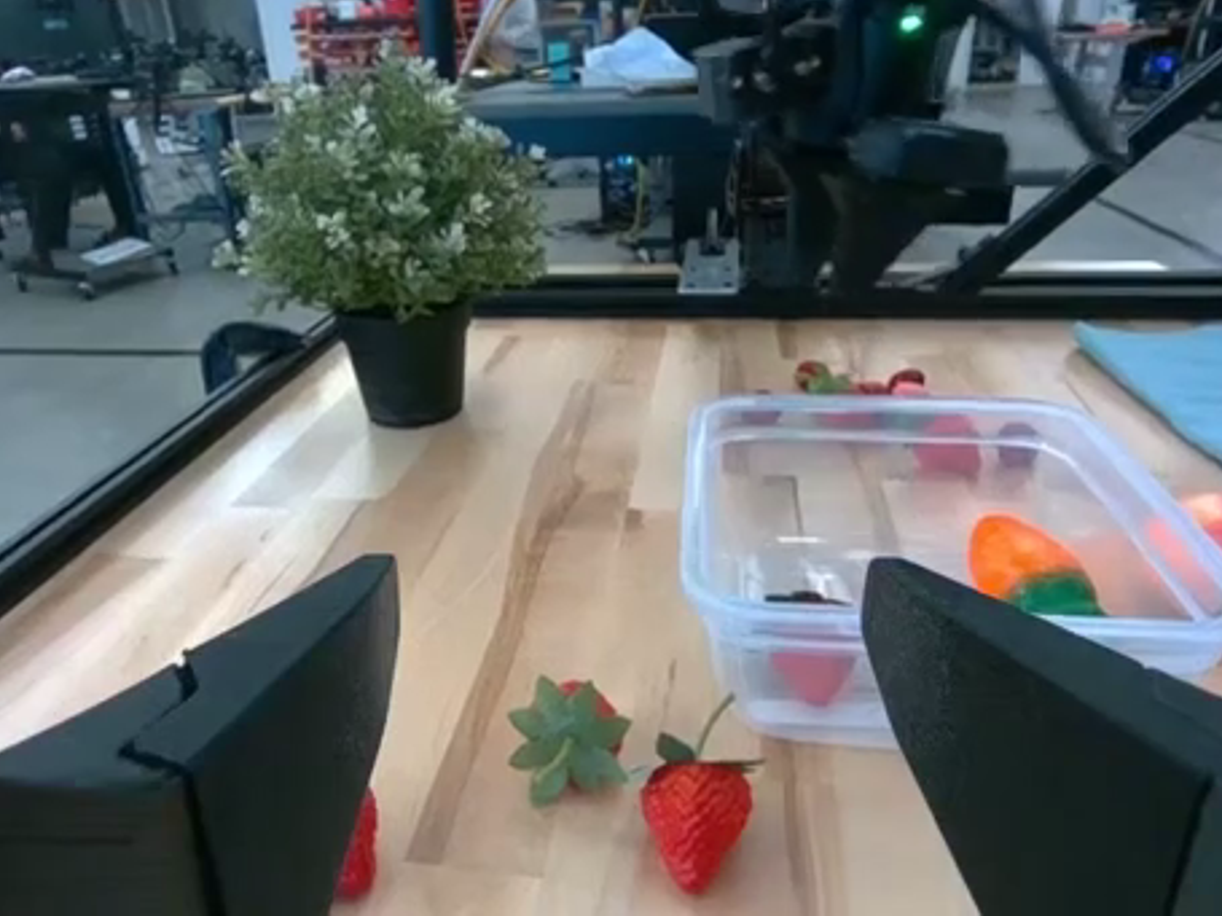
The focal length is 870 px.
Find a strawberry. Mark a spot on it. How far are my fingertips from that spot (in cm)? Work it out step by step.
Where the fingertips would meet: pixel (636, 593), depth ≈ 11.0 cm
Strawberry: pixel (694, 799), depth ≈ 25.4 cm
Forward = object depth − fingertip depth = 25.4 − 11.0 = 14.4 cm
Right of the fingertips ≈ 3.1 cm
Down from the fingertips ≈ 8.6 cm
Total distance = √(forward² + right² + down²) = √(14.4² + 3.1² + 8.6²) = 17.1 cm
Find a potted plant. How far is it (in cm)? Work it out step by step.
Pixel: (390, 232)
Edge pixels: (320, 304), (495, 130)
Apparent size = √((495 − 320)² + (304 − 130)²) = 247 px
Real size ≈ 13.7 cm
Distance from the camera = focal length × real size ÷ apparent size = 870 × 13.7 ÷ 247 = 48.3 cm
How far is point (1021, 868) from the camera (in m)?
0.077
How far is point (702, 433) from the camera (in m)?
0.366
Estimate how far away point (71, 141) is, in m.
3.438
